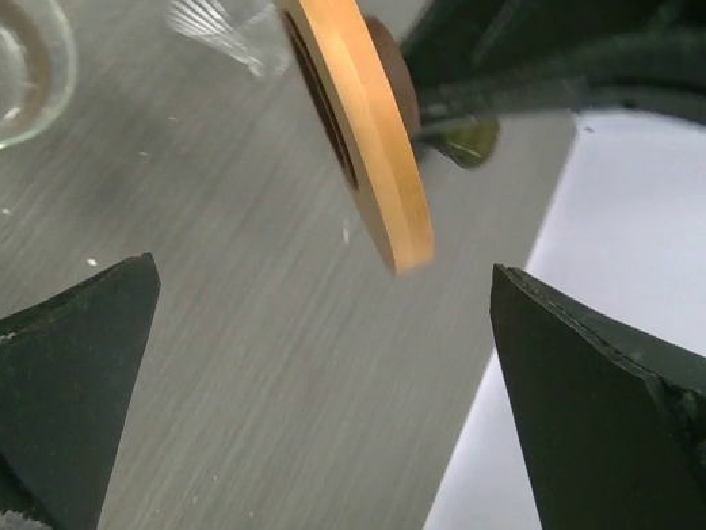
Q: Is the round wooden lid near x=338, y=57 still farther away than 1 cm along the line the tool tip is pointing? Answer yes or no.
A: yes
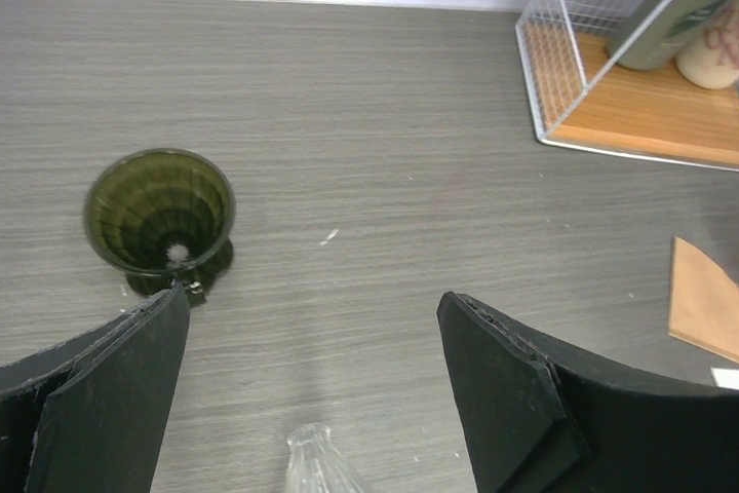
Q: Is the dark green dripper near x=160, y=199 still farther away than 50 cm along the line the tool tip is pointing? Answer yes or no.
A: no
